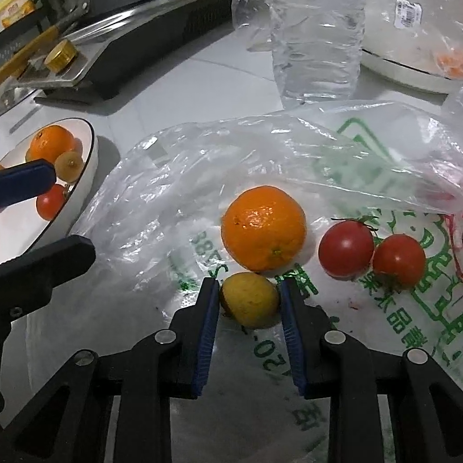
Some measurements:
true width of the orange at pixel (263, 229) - 3.7 centimetres.
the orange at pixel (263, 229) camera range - 11.7 centimetres.
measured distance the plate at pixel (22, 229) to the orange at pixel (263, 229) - 20.7 centimetres.
